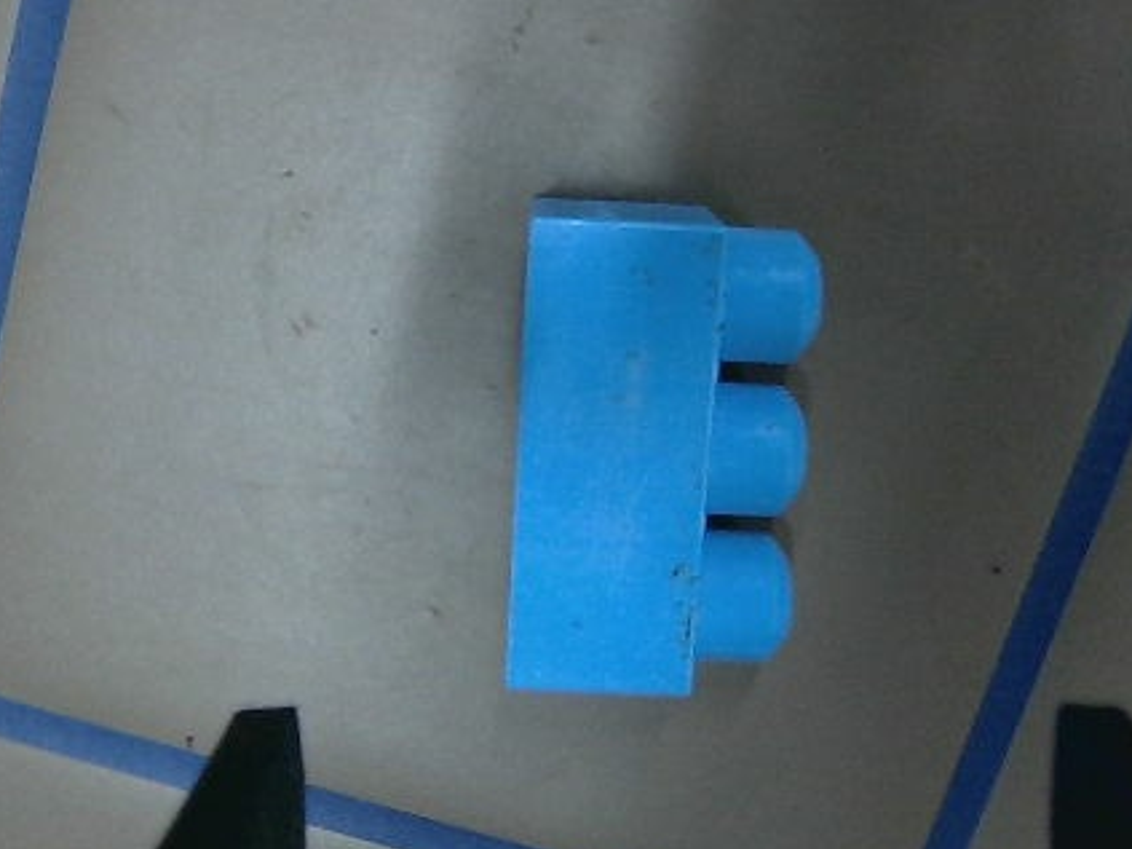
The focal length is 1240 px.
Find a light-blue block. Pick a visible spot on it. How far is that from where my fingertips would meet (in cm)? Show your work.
Where the fingertips would meet: at (686, 726), depth ≈ 16.0 cm
Light-blue block: at (640, 448), depth ≈ 22.5 cm
Forward = object depth − fingertip depth = 22.5 − 16.0 = 6.5 cm
Right of the fingertips ≈ -0.3 cm
Down from the fingertips ≈ -2.7 cm
Straight-line distance = √(forward² + right² + down²) = √(6.5² + (-0.3)² + (-2.7)²) = 7.0 cm
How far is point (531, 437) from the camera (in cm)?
22.4
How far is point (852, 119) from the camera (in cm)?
25.5
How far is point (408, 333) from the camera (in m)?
0.27
